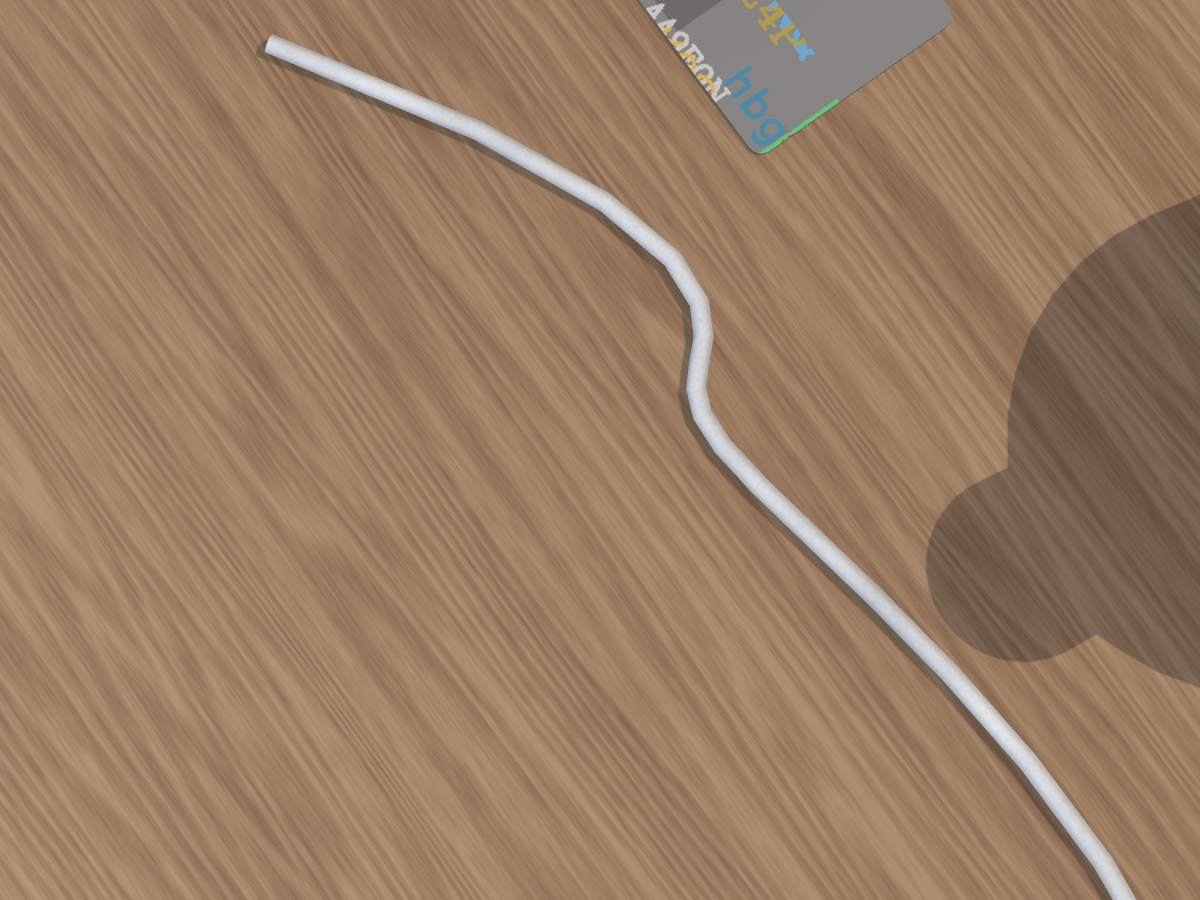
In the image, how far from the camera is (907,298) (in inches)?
27.07

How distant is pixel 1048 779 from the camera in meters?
0.667

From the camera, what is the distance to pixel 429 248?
27.12 inches

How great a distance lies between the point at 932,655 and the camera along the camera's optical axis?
2.202ft

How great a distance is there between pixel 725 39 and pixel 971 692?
0.498 feet

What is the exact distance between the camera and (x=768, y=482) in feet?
2.223

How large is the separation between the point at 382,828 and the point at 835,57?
0.634 feet

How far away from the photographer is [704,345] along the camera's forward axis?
681 mm

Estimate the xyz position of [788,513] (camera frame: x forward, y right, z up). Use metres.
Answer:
(0.676, 0.040, -0.013)

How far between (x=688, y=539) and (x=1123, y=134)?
13.0 centimetres

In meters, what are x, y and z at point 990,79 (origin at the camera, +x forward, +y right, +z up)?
(0.695, 0.085, 0.081)

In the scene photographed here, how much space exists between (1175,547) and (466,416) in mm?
154

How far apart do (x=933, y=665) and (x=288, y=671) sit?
0.447 feet

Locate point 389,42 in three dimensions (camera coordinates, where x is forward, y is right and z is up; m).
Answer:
(0.696, -0.046, 0.089)

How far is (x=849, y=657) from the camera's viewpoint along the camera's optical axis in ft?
2.216

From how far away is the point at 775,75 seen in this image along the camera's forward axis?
27.34 inches

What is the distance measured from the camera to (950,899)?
0.667m

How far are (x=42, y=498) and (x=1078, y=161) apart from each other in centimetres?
23.5
